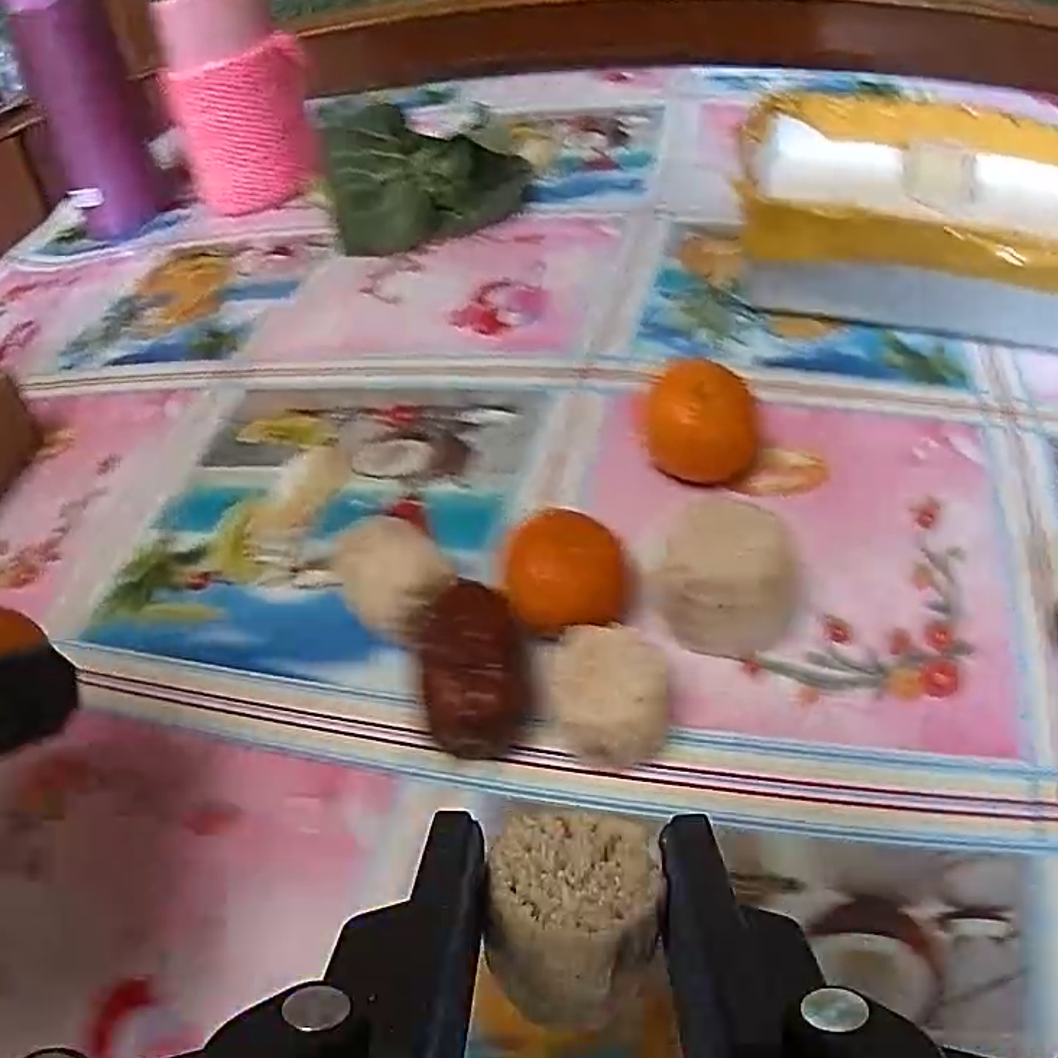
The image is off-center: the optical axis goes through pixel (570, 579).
camera frame is x right, y down, z forward. where is the beige puffed cake, in inches?
0.1, 1.5, 4.2
Output the position of the dark red date relative to the camera: x, y, z in inches, axes x right, y down, z forward.
-0.7, 0.5, 7.6
